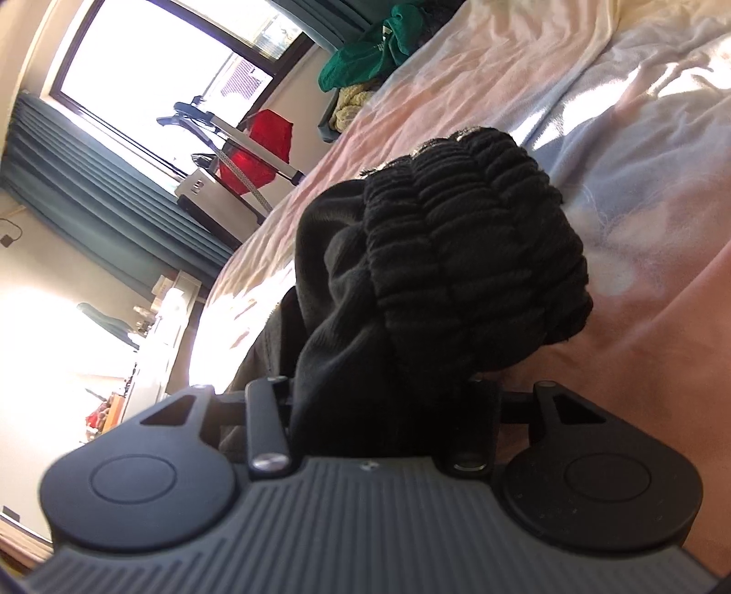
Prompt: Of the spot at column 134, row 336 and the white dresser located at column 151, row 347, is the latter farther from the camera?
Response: No

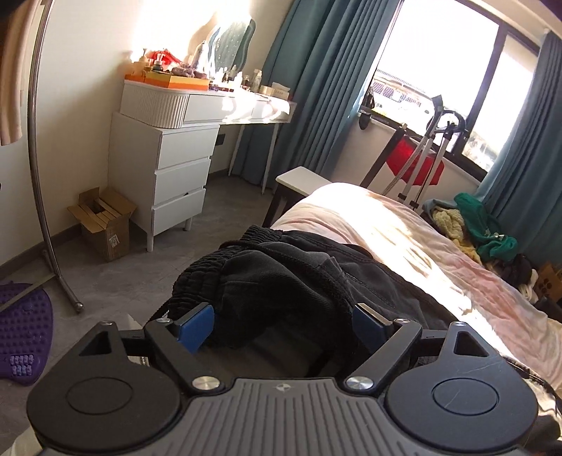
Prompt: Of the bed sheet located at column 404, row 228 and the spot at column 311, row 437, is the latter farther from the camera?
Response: No

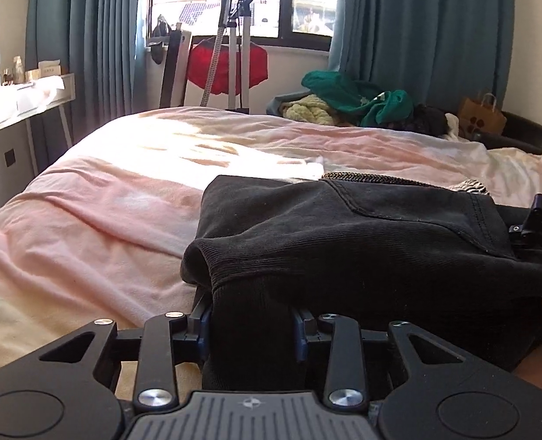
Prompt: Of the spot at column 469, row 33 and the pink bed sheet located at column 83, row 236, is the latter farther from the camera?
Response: No

